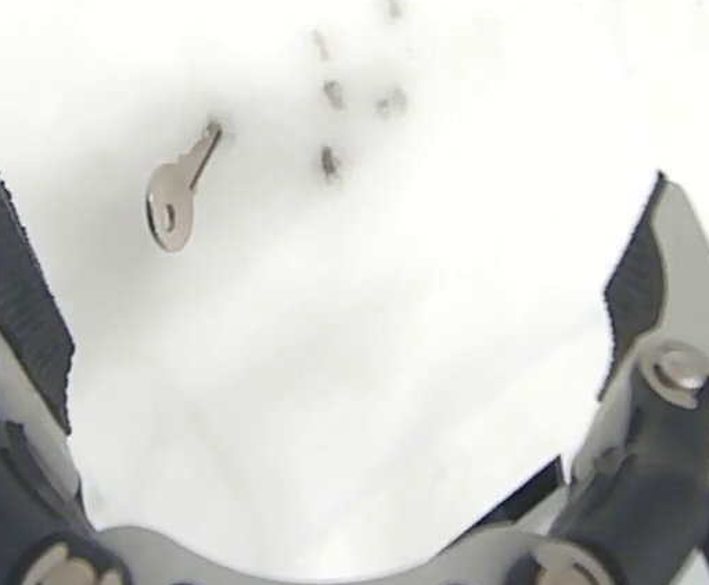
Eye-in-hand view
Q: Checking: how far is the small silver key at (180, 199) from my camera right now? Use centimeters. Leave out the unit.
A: 15.8
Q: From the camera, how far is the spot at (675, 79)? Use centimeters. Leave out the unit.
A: 23.6
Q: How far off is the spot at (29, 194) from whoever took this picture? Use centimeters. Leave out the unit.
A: 14.2
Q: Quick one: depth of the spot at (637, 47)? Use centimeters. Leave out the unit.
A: 21.9
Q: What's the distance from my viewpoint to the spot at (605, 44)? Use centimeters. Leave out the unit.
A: 21.1
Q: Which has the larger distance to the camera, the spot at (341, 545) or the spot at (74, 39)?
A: spot at (341, 545)
